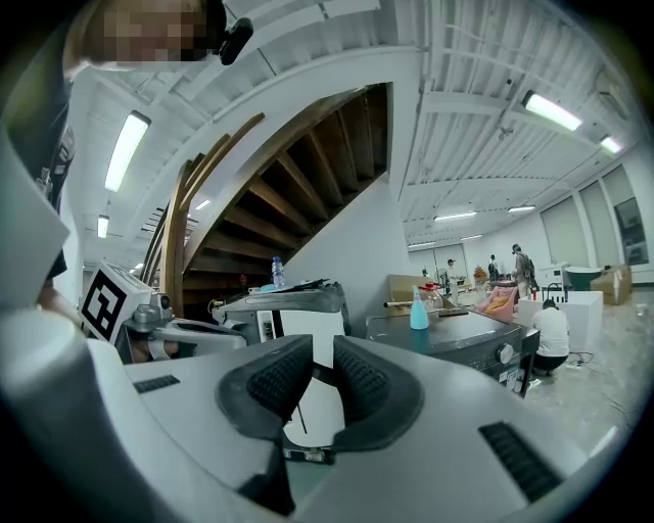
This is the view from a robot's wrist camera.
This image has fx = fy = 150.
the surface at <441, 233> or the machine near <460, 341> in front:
machine near <460, 341>
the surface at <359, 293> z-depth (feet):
6
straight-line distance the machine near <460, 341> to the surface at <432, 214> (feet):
14
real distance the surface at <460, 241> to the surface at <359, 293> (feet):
17
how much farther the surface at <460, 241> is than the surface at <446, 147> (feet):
10
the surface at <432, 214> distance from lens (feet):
12
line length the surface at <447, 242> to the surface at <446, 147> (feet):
14
